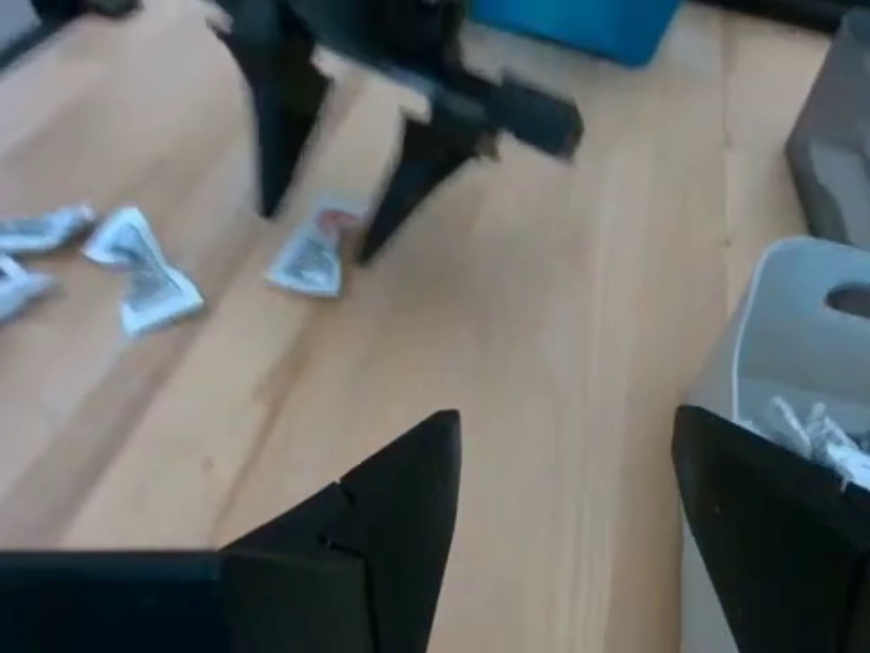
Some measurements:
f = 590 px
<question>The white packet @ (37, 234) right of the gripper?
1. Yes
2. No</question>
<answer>2</answer>
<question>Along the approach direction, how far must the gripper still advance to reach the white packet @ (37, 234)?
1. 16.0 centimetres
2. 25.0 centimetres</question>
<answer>1</answer>
